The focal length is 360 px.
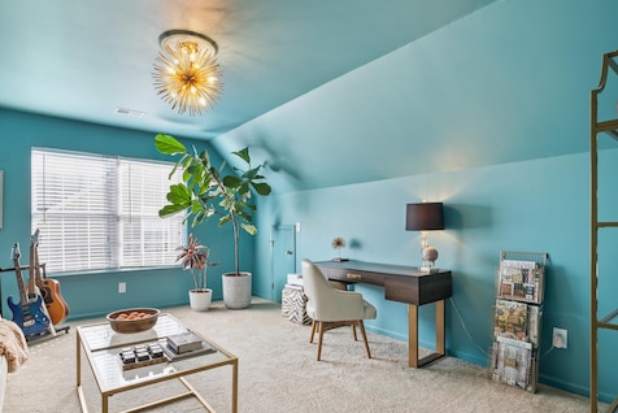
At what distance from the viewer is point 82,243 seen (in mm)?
4372

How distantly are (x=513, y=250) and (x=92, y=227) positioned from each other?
460 cm

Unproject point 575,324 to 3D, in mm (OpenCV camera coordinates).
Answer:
(1823, 809, 2488)

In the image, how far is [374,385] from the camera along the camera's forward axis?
252cm

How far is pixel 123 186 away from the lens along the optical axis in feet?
15.4

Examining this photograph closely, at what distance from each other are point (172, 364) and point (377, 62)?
246 centimetres

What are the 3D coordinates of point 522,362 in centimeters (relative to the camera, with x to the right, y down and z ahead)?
(147, 108, 248)

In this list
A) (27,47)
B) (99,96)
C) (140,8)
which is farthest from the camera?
(99,96)

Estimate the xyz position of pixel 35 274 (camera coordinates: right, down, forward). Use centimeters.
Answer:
(-277, 70, 357)

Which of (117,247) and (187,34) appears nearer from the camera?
(187,34)

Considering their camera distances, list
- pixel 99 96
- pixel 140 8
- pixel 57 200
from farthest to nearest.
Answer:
pixel 57 200 > pixel 99 96 > pixel 140 8

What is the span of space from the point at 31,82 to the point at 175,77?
168cm

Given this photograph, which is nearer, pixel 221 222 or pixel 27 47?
pixel 27 47

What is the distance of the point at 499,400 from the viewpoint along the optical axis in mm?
2313

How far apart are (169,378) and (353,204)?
115 inches

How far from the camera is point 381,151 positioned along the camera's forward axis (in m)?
3.54

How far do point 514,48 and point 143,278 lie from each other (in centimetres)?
464

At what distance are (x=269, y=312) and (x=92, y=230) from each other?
8.05ft

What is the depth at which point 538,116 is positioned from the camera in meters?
2.50

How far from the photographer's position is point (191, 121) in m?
4.34

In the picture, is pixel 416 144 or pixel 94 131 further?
pixel 94 131

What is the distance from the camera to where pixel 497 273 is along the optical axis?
280cm

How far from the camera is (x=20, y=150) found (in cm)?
395
